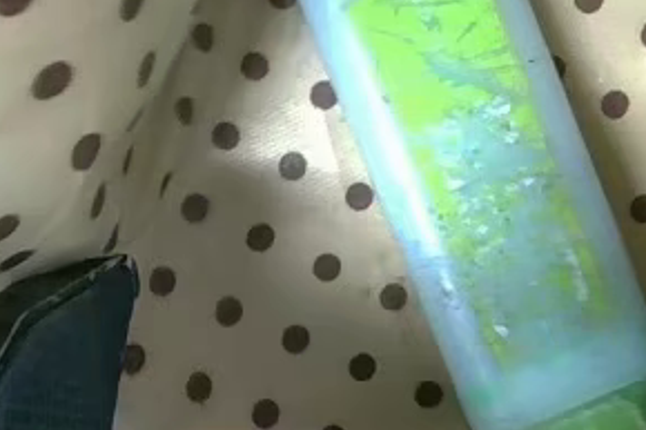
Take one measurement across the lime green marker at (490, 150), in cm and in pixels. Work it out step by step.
Physical span ~ 2.5 cm
Edges: (378, 195), (571, 119)
Span in pixels = sqrt((571 - 378)**2 + (195 - 119)**2) = 207 px
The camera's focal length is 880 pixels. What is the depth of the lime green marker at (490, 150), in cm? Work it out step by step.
Depth = focal length * physical span / span in pixels = 880 * 2.5 / 207 = 10.6 cm
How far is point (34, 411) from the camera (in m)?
0.074
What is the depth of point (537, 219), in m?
0.105
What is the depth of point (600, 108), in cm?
11.6
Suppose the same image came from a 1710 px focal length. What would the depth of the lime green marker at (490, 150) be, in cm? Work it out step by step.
Depth = focal length * physical span / span in pixels = 1710 * 2.5 / 207 = 20.7 cm
